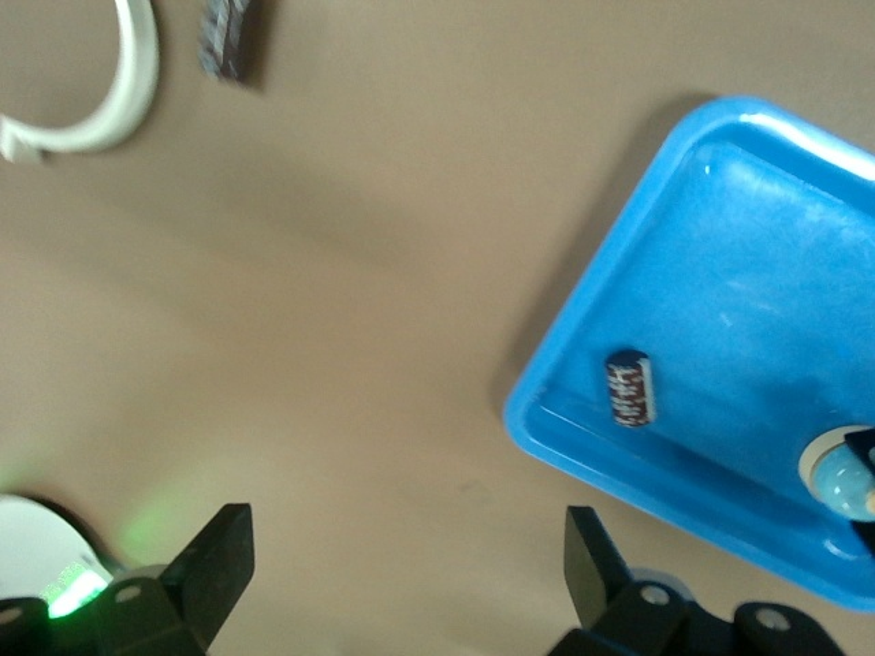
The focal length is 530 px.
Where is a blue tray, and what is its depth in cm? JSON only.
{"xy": [730, 272], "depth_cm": 34.0}
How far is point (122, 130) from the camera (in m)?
0.373
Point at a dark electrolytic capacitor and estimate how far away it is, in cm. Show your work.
Location: (630, 383)
Edges: (626, 350), (635, 427)
Size in the image = √((635 - 626)² + (427 - 350)²) = 78 px
Actual size ≈ 5.4 cm
Distance = focal length · actual size / size in the image = 530 · 5.4 / 78 = 36.7 cm
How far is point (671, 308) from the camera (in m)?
0.356
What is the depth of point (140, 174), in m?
0.392
